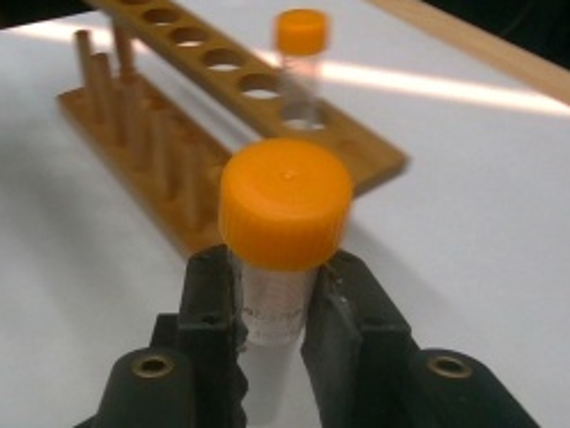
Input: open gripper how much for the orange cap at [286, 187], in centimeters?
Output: 1.6 cm
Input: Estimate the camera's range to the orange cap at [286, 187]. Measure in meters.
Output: 0.063 m
